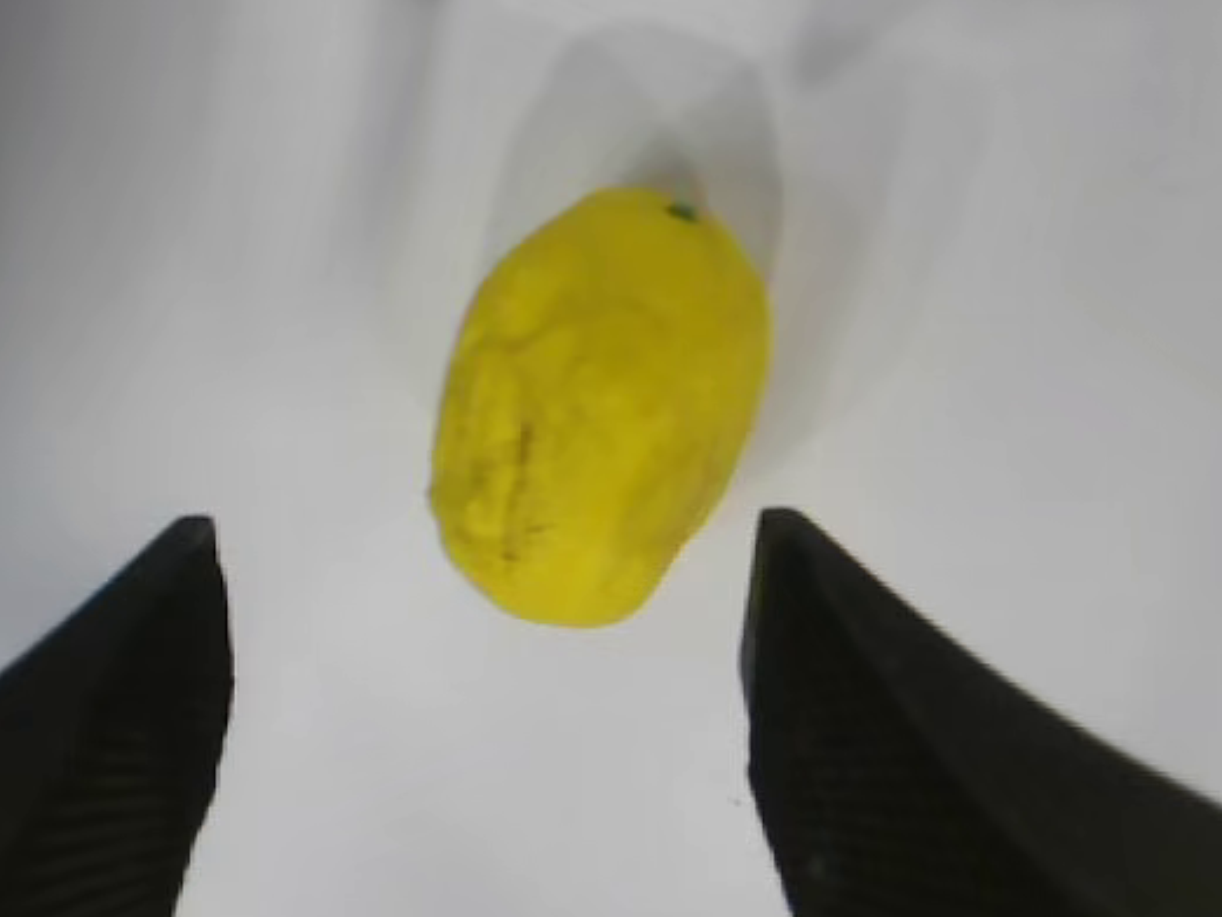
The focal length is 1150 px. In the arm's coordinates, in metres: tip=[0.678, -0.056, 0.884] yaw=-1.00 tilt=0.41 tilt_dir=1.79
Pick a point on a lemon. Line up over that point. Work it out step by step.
Lemon: at (601, 406)
Where the gripper would land: (594, 441)
Gap right in the picture ~ 0.000 m
Gap up in the picture ~ 0.006 m
Picture right, in the arm's axes = (cos(yaw), sin(yaw)) = (cos(-1.00), sin(-1.00)) = (0.540, -0.841)
Picture up, in the arm's axes = (-sin(yaw), cos(yaw)) = (0.841, 0.540)
Move = gap right * picture right + gap up * picture up = 0.000 * (0.540, -0.841) + 0.006 * (0.841, 0.540) = (0.005, 0.003) m
Goal = tip + move = (0.678, -0.056) + (0.005, 0.003) = (0.683, -0.053) m
Length of the move = sqrt(0.005**2 + 0.003**2) = 0.006 m
Lined up before moving (within 0.02 m)? 0.006 < 0.02, so yes
